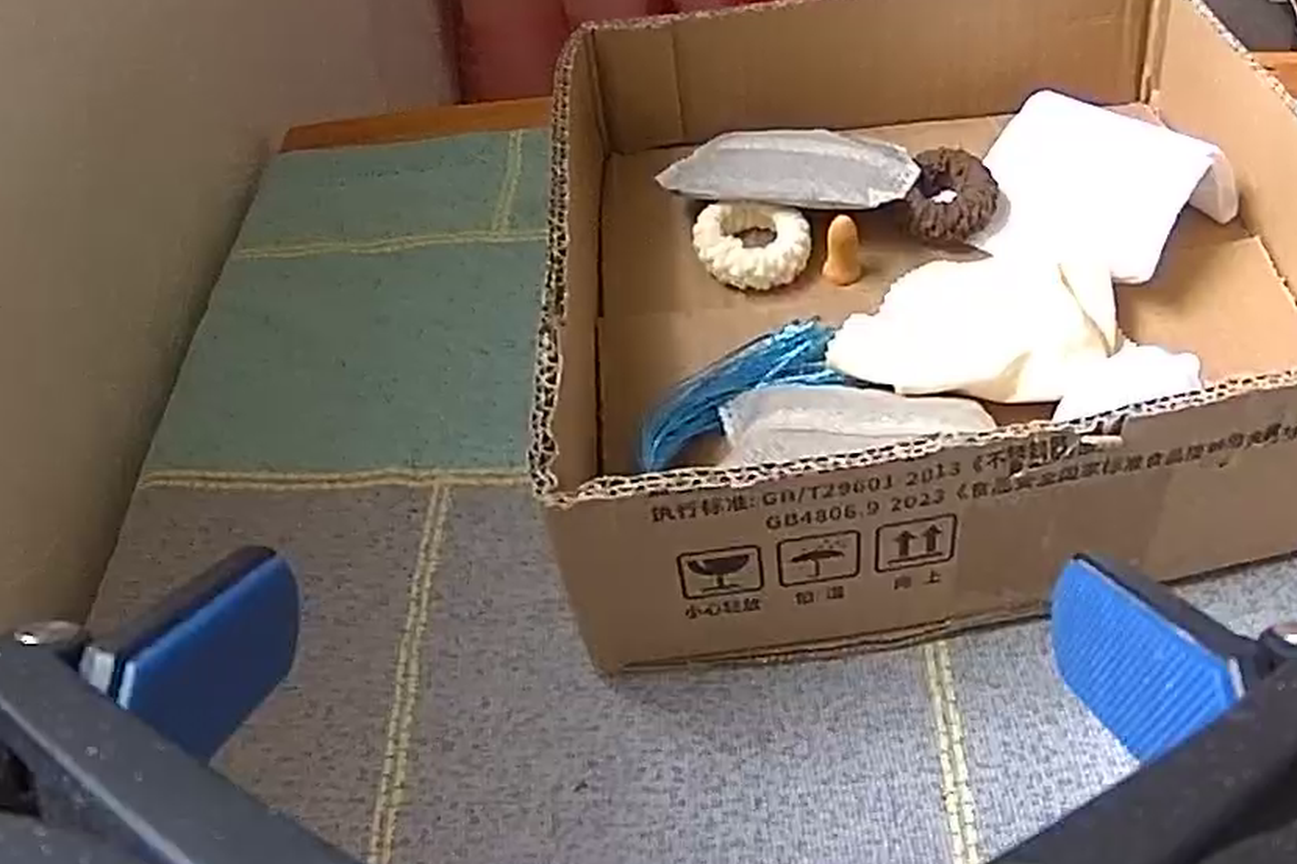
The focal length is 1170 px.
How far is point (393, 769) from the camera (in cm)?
29.3
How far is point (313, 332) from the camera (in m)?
0.436
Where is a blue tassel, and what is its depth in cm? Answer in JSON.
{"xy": [728, 377], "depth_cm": 36.0}
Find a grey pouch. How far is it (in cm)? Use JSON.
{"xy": [783, 171], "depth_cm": 42.2}
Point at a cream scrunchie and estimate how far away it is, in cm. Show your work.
Pixel: (750, 246)
Endpoints: (693, 248), (811, 248)
Size in pixels = 811 - 693 = 118 px
Actual size ≈ 4.2 cm
Depth = focal length × actual size / size in pixels = 1170 × 4.2 / 118 = 41.6 cm
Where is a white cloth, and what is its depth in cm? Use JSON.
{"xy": [1096, 188], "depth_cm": 40.5}
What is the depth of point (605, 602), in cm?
28.5
